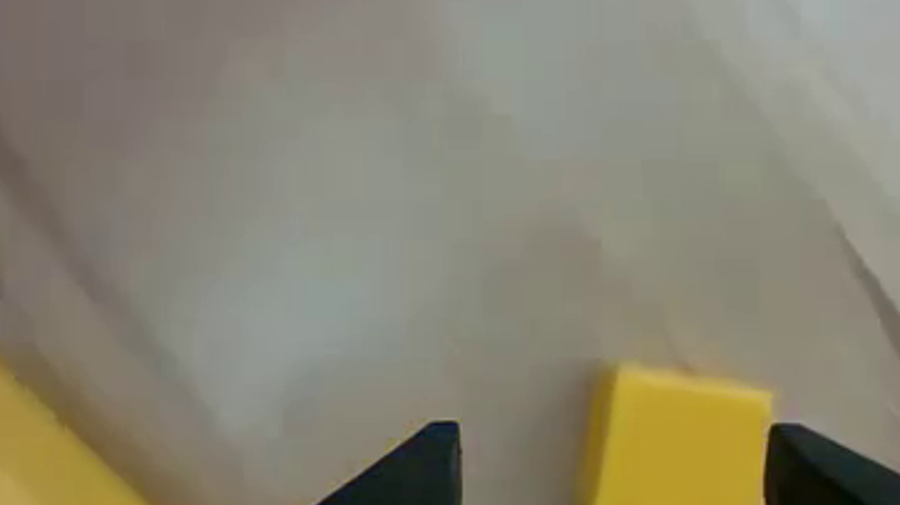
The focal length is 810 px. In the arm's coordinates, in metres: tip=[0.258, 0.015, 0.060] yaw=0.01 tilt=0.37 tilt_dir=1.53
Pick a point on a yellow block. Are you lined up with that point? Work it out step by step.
Yellow block: pixel (679, 458)
Going straight down, the gripper lands at: (605, 426)
Gap right in the image ≈ 0.014 m
Gap up in the image ≈ -0.006 m
Image right, in the arm's axes = (cos(yaw), sin(yaw)) = (cos(0.01), sin(0.01)) = (1.000, 0.010)
Image up, in the arm's axes = (-sin(yaw), cos(yaw)) = (-0.010, 1.000)
Move = gap right · image right + gap up · image up = 0.014 · (1.000, 0.010) + (-0.006) · (-0.010, 1.000) = (0.014, -0.006) m
Goal = tip + move = (0.258, 0.015) + (0.014, -0.006) = (0.272, 0.009) m
Length of the move = √(0.014² + (-0.006)²) = 0.015 m
Lined up (within 0.02 m)? 0.015 < 0.02, so yes
